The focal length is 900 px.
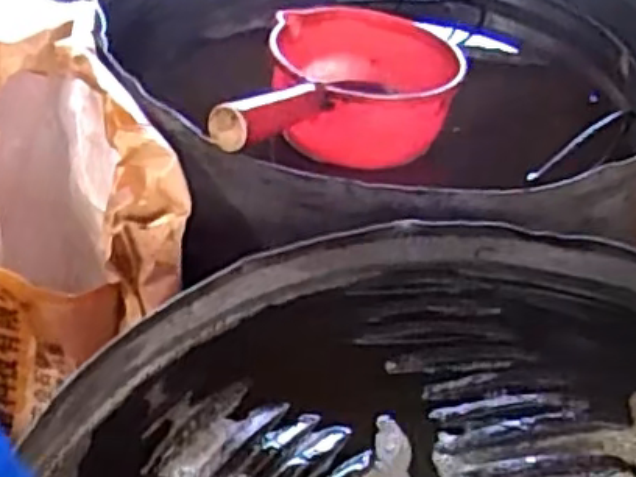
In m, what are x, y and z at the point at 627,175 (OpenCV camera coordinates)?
(0.220, -0.046, 0.653)

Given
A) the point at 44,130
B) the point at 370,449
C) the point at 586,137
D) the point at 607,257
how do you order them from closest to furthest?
the point at 370,449, the point at 607,257, the point at 586,137, the point at 44,130

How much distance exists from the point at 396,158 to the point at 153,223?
21.9 cm

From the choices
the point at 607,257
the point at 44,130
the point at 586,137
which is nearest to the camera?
the point at 607,257

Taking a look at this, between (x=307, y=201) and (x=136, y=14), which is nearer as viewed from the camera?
(x=307, y=201)

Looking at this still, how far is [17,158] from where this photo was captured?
2.937 ft

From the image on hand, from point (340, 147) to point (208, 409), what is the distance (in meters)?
0.269

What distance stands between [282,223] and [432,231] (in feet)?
0.377

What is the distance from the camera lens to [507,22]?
0.969 m

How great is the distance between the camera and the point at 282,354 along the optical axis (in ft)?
1.847

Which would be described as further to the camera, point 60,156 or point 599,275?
point 60,156

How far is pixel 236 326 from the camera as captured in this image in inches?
22.44

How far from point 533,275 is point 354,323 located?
0.400 feet

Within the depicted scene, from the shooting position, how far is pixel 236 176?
0.633 metres

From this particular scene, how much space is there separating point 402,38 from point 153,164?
27.6 centimetres

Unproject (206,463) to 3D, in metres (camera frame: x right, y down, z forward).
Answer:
(-0.061, 0.123, 0.501)

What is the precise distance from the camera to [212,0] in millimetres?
961

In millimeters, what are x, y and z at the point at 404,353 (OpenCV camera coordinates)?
(53, 70, 562)

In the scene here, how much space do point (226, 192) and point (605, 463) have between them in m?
0.302

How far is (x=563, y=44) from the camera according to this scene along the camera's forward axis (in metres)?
0.965

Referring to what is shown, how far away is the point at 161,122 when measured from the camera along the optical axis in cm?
64.5

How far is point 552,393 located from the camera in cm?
54.2

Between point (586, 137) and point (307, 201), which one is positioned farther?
point (586, 137)
